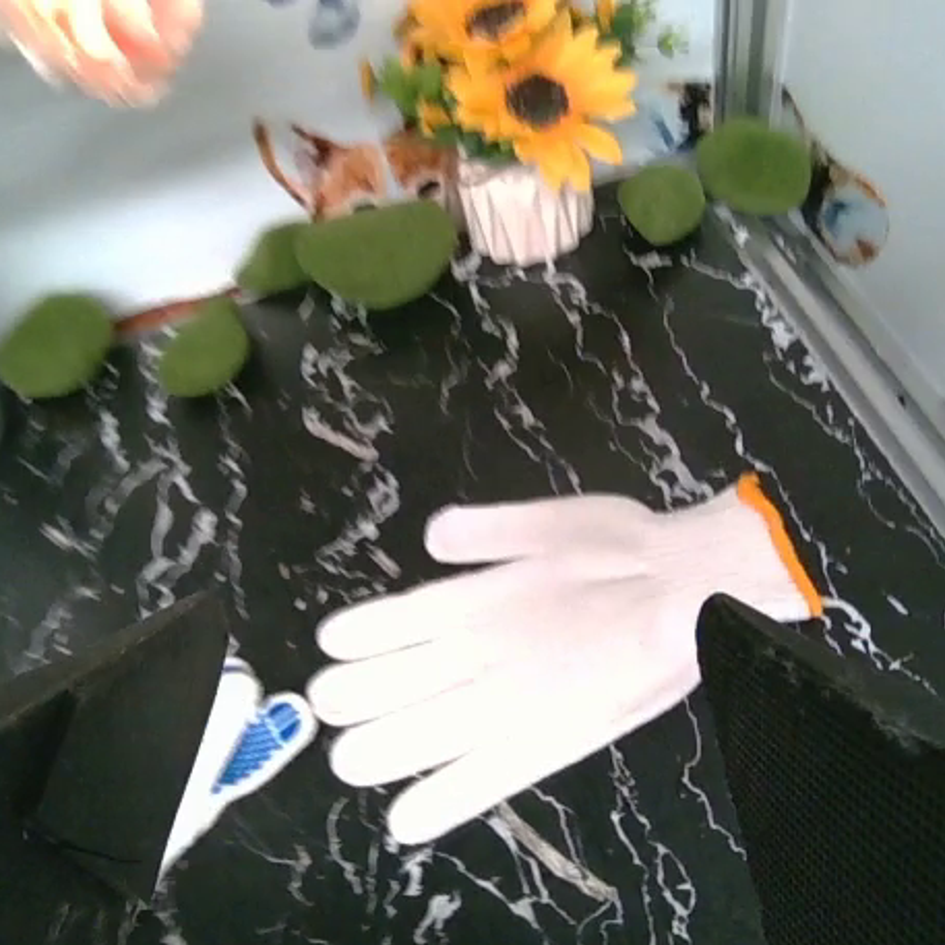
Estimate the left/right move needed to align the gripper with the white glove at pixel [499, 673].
right 13 millimeters
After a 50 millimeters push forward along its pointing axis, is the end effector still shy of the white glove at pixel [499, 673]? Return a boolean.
true
